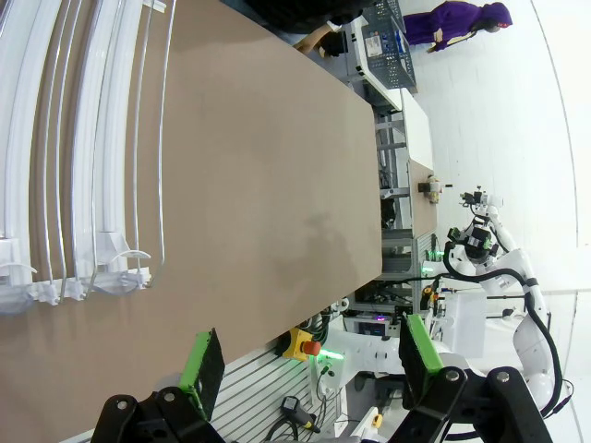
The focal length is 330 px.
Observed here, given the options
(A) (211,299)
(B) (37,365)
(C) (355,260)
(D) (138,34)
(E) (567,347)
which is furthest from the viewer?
(E) (567,347)

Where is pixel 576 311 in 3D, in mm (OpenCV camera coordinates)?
(3250, 980, 2819)

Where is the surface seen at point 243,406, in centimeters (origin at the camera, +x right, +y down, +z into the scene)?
(-12.2, 41.7, 69.6)

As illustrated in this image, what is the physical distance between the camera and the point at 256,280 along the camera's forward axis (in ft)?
1.802

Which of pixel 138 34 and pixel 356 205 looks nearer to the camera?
pixel 138 34

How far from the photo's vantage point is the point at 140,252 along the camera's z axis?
340mm

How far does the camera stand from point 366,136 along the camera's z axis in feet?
3.330

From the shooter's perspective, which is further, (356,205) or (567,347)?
(567,347)

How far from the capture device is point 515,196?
328.8cm

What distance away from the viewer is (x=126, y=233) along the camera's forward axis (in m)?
0.347

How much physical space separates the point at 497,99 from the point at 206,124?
4.033m

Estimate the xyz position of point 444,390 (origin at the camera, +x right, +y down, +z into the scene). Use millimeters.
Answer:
(47, 52, 91)

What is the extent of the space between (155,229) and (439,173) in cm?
392.8

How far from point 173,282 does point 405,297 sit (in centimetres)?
251.7

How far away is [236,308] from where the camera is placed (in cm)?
50.7

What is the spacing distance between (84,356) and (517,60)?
4.558 metres

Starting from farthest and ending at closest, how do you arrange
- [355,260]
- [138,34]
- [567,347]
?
[567,347], [355,260], [138,34]

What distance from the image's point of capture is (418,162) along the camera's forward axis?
2505mm

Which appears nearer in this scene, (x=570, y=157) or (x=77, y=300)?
(x=77, y=300)

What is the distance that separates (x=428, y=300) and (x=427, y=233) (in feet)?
1.885

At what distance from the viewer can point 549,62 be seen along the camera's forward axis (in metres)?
2.836

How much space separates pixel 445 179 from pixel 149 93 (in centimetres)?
392.0

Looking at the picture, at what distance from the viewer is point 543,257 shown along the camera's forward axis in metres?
3.114
